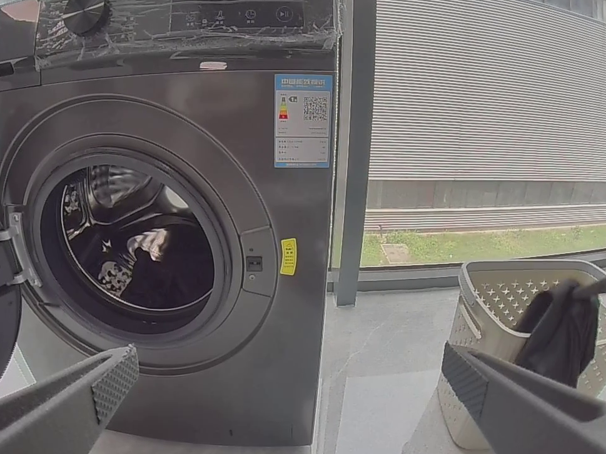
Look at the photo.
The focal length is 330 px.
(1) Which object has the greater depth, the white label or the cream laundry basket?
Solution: cream laundry basket
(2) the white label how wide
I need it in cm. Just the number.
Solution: 6.5
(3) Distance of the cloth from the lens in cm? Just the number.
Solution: 38.9
